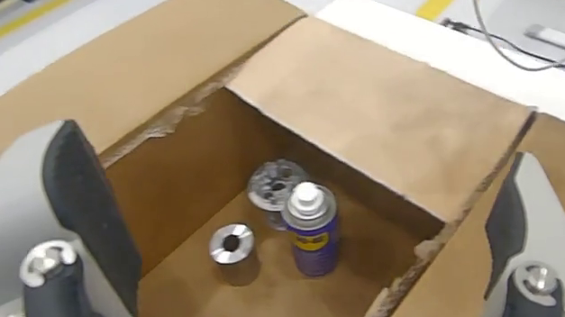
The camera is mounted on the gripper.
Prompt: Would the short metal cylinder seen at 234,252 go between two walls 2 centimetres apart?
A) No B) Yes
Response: A

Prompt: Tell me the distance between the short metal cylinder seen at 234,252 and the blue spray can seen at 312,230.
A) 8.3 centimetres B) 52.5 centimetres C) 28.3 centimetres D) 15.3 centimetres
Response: A

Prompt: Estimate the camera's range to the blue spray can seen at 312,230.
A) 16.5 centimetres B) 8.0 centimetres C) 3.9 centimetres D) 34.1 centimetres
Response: D

